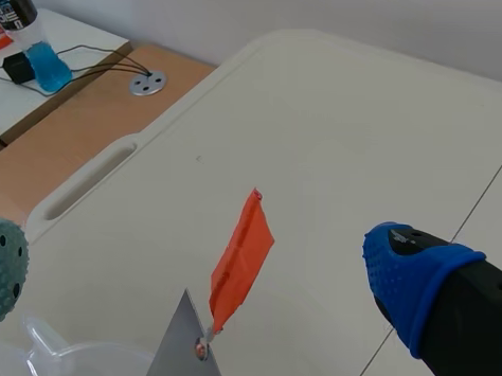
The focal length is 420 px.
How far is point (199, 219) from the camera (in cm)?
31.8
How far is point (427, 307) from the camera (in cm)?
8.8
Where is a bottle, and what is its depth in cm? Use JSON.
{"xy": [10, 1], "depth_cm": 68.8}
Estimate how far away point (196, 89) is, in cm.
40.6
